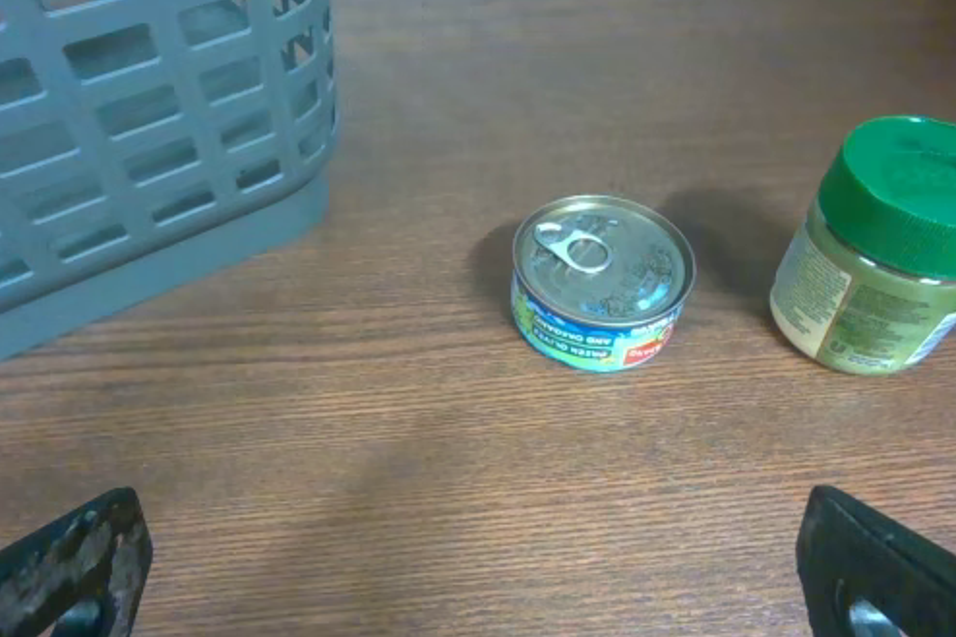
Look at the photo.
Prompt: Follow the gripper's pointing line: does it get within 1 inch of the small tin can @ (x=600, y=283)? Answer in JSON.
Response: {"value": false}

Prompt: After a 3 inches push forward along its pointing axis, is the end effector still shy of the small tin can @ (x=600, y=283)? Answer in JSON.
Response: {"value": true}

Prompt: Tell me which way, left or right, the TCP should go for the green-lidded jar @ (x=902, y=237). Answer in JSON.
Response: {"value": "right"}

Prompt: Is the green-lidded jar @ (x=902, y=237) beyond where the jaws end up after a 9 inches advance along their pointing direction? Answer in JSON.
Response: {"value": false}

